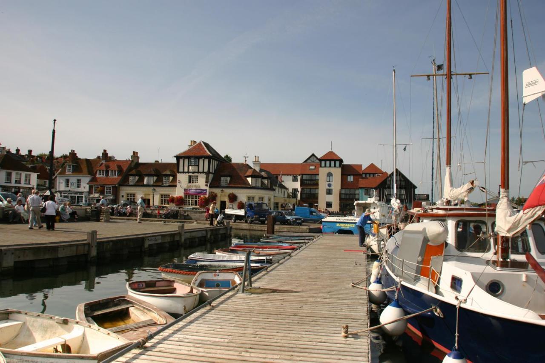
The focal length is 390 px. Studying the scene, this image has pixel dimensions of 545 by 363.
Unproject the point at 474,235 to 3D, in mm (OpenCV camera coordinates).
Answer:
(5211, 1398, 10047)

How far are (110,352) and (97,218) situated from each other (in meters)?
31.0

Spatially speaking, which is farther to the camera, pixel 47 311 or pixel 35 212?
pixel 35 212

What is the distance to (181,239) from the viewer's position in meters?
26.6

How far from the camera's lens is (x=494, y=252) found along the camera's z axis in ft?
30.1

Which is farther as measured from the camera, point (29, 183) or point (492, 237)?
point (29, 183)

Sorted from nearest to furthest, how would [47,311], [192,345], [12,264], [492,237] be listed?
[192,345]
[492,237]
[47,311]
[12,264]

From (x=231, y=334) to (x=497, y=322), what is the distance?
469 centimetres

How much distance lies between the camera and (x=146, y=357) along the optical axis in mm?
5914

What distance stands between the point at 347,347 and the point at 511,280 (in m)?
4.04

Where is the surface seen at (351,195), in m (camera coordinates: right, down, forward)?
(15.33, 2.63, 75.06)

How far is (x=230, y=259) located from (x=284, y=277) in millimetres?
5099

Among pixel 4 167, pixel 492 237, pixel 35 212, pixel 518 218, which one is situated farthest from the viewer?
pixel 4 167

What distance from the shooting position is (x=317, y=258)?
1698cm

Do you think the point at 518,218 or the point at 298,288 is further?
the point at 298,288

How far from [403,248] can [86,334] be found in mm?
7665

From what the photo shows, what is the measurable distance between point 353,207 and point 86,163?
47708mm

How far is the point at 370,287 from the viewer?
37.2 feet

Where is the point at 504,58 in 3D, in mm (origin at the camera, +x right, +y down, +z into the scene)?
(5802, -3074, 9711)

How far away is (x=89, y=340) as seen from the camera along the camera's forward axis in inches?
288

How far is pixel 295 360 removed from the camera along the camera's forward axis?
19.6 ft

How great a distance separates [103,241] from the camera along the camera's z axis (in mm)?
19344

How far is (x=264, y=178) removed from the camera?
5738 centimetres
